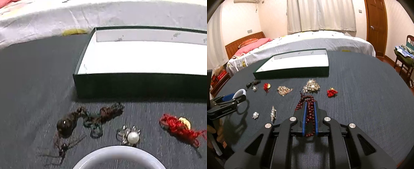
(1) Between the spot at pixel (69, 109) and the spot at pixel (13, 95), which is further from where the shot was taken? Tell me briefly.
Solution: Farther: the spot at pixel (13, 95)
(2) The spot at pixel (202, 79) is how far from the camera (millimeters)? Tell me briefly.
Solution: I'd say 214 millimetres.
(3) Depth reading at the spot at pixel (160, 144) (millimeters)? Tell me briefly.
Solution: The depth is 174 millimetres.
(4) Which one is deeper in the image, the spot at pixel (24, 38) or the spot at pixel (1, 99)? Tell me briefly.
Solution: The spot at pixel (24, 38) is more distant.
